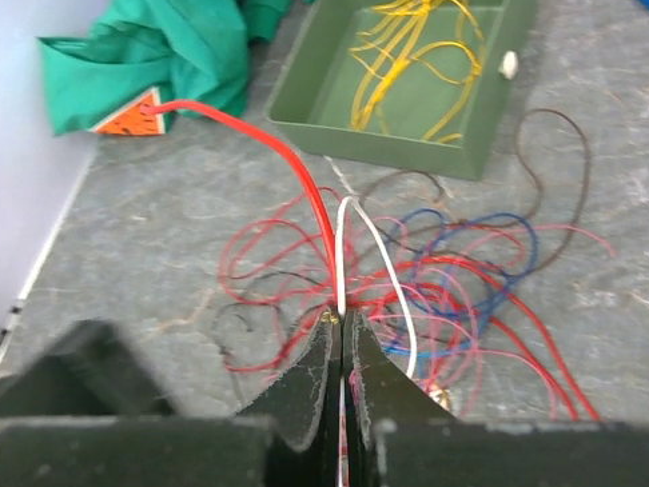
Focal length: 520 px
Work out how much farther the spot at <289, 48> lies from the camera than the spot at <55, 359> does. [inches]
Answer:
Around 15.9 inches, I think.
Which object, the spot at <442, 68> or the spot at <638, 50>, has more distance to the camera?
Answer:
That's the spot at <442, 68>.
Estimate the camera's range to the spot at <230, 27>. [inches]
Answer:
Its depth is about 21.0 inches.
Which has the larger depth value, the spot at <337, 394> or the spot at <225, 282>?
Answer:
It would be the spot at <225, 282>.
Measure the spot at <337, 394> to the spot at <442, 68>, straight line. [inches]
Answer:
17.8 inches or so.
